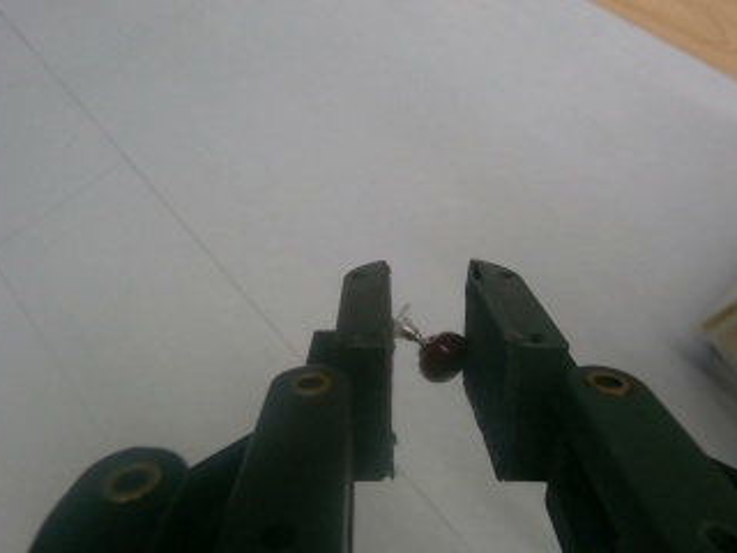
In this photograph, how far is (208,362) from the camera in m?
0.247

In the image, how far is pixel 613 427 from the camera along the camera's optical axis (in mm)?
60

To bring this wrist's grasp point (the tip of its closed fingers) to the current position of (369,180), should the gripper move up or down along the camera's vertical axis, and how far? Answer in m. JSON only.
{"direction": "up", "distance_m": 0.061}

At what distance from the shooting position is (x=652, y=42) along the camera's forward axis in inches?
12.27

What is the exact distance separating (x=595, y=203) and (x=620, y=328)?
0.232 ft

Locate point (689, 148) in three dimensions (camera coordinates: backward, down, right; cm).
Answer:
(-27.6, -7.2, 18.2)

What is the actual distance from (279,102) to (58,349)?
187mm

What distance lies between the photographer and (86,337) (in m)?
0.259

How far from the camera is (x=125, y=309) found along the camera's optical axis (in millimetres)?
263

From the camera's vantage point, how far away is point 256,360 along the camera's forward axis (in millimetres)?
245

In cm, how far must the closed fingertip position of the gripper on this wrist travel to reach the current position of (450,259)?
15.1

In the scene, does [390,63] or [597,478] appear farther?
[390,63]

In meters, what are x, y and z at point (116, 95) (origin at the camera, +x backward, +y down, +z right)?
(-0.331, -0.118, -0.165)

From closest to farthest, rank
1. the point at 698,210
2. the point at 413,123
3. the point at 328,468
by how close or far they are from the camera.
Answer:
1. the point at 328,468
2. the point at 698,210
3. the point at 413,123

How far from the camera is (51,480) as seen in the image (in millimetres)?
230

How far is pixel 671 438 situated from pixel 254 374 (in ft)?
0.680

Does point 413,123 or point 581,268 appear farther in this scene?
point 413,123

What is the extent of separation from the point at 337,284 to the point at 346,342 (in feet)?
0.592

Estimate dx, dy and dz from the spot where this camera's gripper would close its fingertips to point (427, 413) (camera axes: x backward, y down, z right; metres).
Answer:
(-0.115, 0.056, 0.015)

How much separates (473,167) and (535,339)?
221 mm

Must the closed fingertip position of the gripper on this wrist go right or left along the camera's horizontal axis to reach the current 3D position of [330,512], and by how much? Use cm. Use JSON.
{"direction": "left", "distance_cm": 1.6}

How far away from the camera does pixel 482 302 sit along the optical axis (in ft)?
0.288

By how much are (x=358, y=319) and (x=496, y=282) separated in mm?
27

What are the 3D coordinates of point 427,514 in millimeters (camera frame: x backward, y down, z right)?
(-209, 100, 25)

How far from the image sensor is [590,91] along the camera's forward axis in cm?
29.9

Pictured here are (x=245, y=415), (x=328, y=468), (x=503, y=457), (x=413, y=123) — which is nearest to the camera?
(x=328, y=468)
